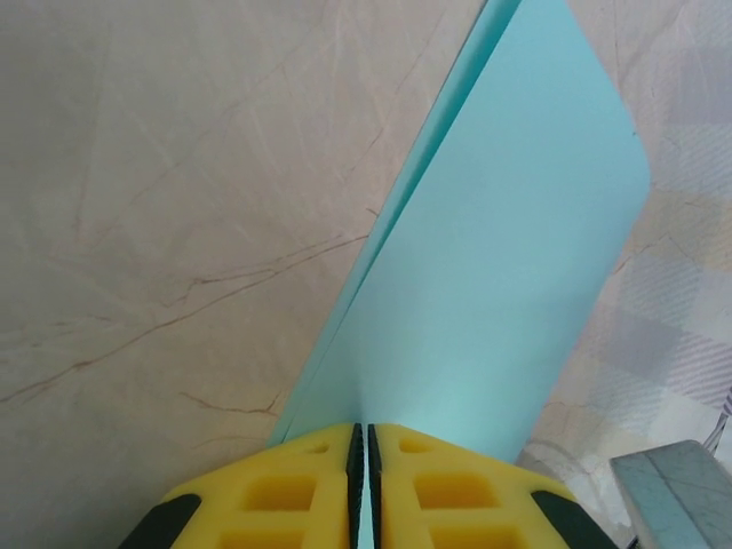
Say whether the turquoise paper sheet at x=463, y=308 is less than 20 millimetres from the pincer tips. Answer yes or no.
=> no
